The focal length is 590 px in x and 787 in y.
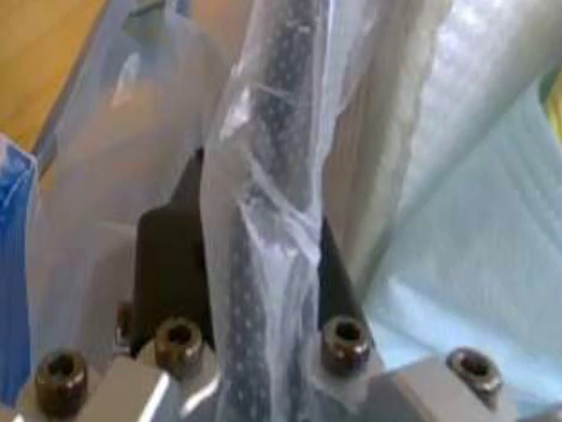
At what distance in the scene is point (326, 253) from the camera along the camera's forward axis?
118mm

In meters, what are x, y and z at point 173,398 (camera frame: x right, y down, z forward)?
(-0.016, 0.021, 0.087)

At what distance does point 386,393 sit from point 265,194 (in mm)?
35

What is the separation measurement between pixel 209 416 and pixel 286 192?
35 mm

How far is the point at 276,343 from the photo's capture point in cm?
10.3

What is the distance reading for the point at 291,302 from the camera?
107 mm

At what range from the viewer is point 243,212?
0.109m

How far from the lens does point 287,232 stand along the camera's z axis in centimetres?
11.1

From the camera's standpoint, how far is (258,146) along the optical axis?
0.113 meters

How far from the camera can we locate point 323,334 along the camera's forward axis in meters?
0.104

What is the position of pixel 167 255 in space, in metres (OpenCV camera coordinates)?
(-0.022, 0.006, 0.111)

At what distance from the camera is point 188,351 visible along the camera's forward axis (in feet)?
0.307

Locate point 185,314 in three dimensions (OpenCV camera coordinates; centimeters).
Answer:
(-1.7, 1.4, 10.3)

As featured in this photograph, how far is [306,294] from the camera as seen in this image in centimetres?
10.9
